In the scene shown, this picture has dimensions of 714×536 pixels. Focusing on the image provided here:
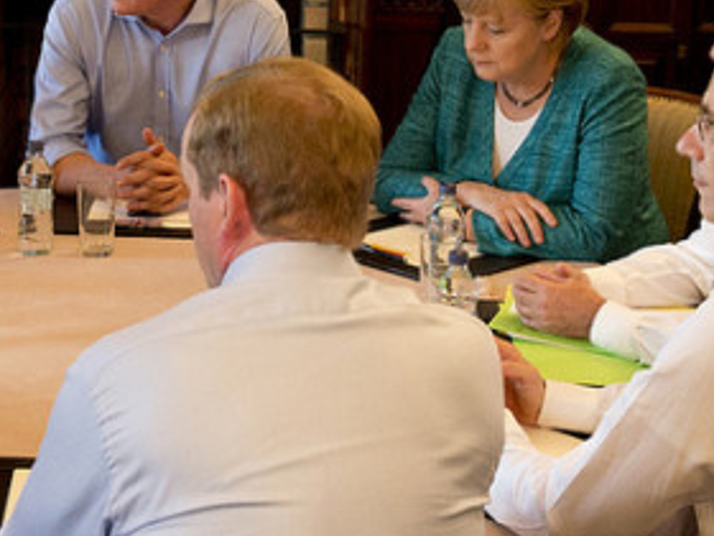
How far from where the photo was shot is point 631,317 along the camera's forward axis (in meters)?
2.15

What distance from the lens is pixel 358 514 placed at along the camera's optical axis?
1219 mm

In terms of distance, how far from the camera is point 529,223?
8.94 ft

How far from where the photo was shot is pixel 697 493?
5.32ft

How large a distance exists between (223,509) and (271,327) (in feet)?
0.52

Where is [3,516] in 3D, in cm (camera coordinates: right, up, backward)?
(-37, -26, -154)

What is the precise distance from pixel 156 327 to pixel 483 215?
5.22 feet

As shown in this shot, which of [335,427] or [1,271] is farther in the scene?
[1,271]

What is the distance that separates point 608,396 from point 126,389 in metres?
0.86

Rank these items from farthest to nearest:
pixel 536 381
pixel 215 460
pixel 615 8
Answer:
pixel 615 8
pixel 536 381
pixel 215 460

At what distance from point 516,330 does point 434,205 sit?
0.50 meters

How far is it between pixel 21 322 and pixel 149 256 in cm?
47

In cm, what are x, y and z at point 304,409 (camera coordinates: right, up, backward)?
(-4, -11, -122)

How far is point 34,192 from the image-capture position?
8.55ft

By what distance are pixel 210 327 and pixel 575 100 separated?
5.51 ft

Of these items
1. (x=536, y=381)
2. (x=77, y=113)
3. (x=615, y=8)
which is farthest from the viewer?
(x=615, y=8)

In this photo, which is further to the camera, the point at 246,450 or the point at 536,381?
the point at 536,381

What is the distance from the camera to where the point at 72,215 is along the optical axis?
2.90 meters

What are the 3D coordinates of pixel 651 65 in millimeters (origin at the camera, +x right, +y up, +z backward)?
(1016, 710, -5379)

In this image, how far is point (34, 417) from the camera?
1819mm

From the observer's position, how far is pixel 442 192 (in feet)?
9.36

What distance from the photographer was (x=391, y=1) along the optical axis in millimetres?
4906

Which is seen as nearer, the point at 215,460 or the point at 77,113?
the point at 215,460
